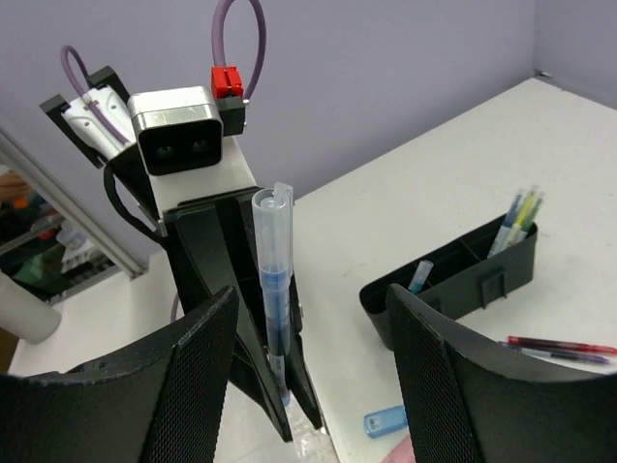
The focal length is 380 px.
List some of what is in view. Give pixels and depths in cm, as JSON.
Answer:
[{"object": "table", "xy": [464, 165], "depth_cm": 73.1}, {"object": "red pen", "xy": [560, 344], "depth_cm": 44.6}]

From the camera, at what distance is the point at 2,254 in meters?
1.342

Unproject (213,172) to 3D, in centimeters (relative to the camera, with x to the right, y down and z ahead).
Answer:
(-5.5, -3.4, 22.1)

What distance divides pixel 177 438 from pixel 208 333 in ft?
0.093

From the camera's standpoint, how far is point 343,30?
0.714m

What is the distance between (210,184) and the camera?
0.221m

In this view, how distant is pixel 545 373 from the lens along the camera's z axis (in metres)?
0.063

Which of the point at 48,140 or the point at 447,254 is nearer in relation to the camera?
the point at 447,254

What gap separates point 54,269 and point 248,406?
1.114m

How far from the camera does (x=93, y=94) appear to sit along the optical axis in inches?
16.79

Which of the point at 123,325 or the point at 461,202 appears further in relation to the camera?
the point at 123,325

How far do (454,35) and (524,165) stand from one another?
12.53 inches

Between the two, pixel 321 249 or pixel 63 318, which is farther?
pixel 63 318

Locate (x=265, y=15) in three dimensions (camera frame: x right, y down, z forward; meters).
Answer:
(-0.074, -0.375, 0.662)

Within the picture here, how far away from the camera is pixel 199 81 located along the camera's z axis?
27.21 inches

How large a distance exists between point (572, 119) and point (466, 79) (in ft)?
0.793

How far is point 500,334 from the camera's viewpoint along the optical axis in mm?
486

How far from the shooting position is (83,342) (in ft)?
2.528
